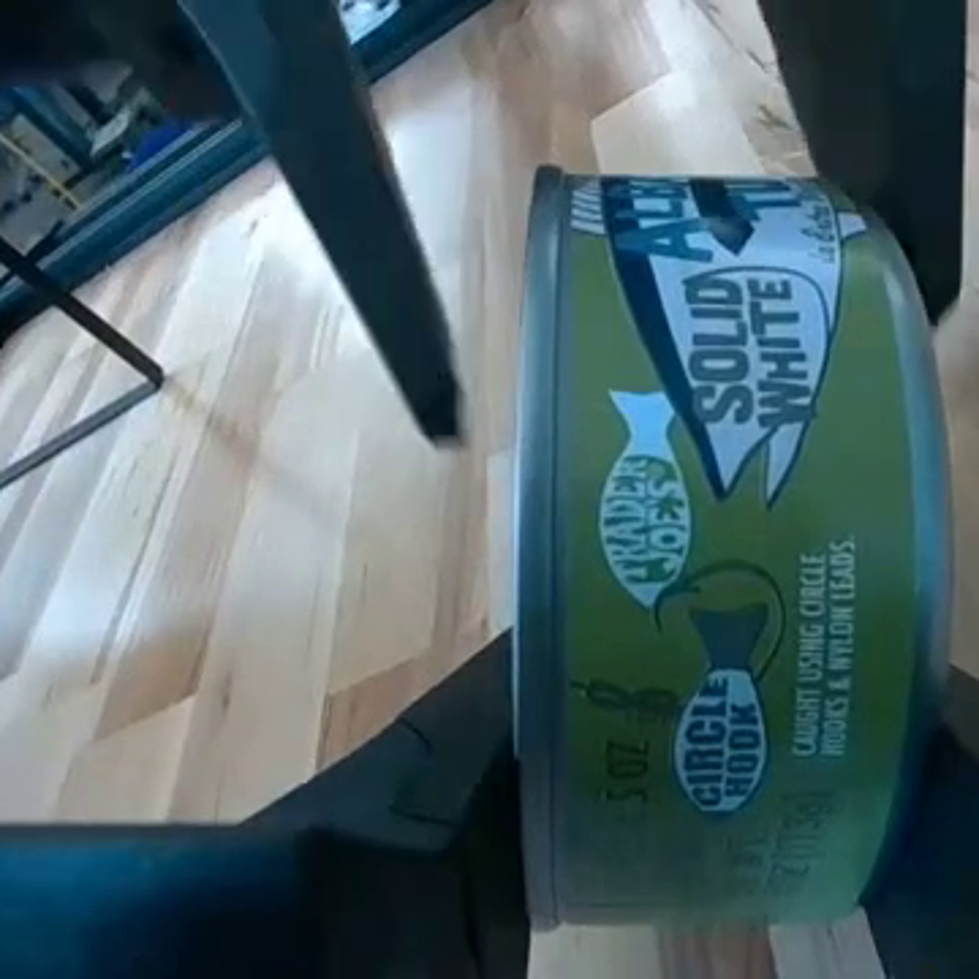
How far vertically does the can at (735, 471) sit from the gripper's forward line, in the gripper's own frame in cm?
up: 3.4

